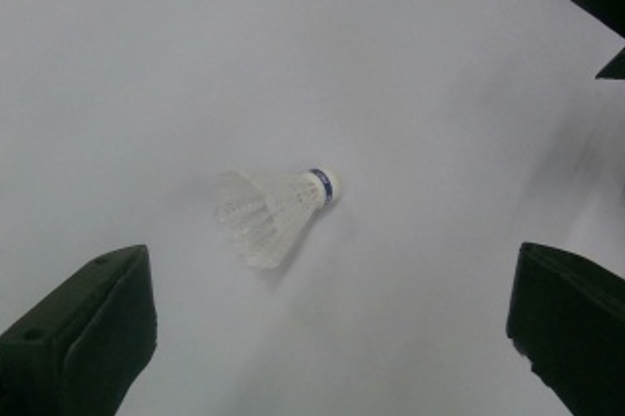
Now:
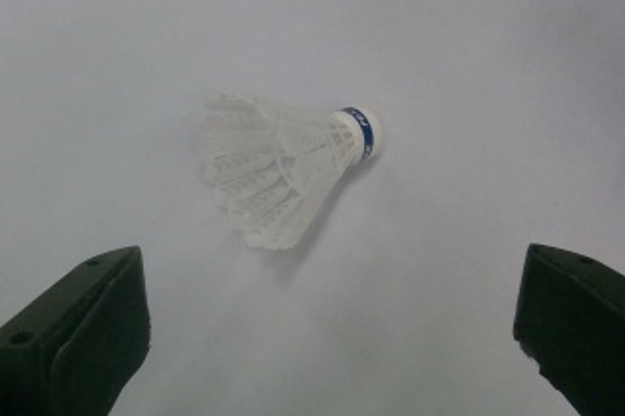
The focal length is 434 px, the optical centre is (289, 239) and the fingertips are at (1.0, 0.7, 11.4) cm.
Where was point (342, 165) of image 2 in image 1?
[310, 210]
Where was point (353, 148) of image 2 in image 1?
[317, 198]
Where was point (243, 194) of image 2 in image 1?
[244, 229]
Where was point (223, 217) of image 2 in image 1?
[231, 245]
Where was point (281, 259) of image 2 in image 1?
[270, 275]
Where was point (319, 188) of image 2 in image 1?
[294, 226]
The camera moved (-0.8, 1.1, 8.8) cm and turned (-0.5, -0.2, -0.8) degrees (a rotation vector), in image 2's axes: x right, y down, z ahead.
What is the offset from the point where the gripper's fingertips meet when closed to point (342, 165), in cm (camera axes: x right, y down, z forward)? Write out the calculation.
In image 1: (310, 210)
Lens distortion: small
Corrected for the turn = (310, 210) rotated by (0.5, 0.2, 0.8) degrees = (312, 206)
Shift in y = 206 - 165 = 41 px
Pixels from centre = 206 - 239 = -33 px
Depth = (focal length * move down - pixels from centre * move ahead) / shift = (434 * 1.1 - (-33) * 8.8) / 41 = (477.4 - (-290.4)) / 41 = 767.8 / 41 = 18.7 cm
Right of the camera = (x - centre x) * depth / focal length = (342 - 289) * 18.7 / 434 = 2.3 cm
Down from the camera = (y - centre y) * depth / focal length = (165 - 239) * 18.7 / 434 = -3.2 cm
From the fingertips = (right, down, depth) - fingertips = (2.3, -3.2, 18.7) - (1.0, 0.7, 11.4) = (1.3, -3.9, 7.3) cm
Would closing now pinch that exact spot? no
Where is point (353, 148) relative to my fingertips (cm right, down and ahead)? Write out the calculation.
In image 1: (317, 198)
Lens distortion: small
Corrected for the turn = (317, 198) rotated by (0.5, 0.2, 0.8) degrees = (319, 195)
Shift in y = 195 - 148 = 47 px
Pixels from centre = 195 - 239 = -44 px
Depth = (focal length * move down - pixels from centre * move ahead) / shift = (434 * 1.1 - (-44) * 8.8) / 47 = (477.4 - (-387.2)) / 47 = 864.6 / 47 = 18.4 cm
Right of the camera = (x - centre x) * depth / focal length = (353 - 289) * 18.4 / 434 = 2.7 cm
Down from the camera = (y - centre y) * depth / focal length = (148 - 239) * 18.4 / 434 = -3.9 cm
From the fingertips = (right, down, depth) - fingertips = (2.7, -3.9, 18.4) - (1.0, 0.7, 11.4) = (1.7, -4.6, 7.0) cm
Would closing now pinch that exact spot? no
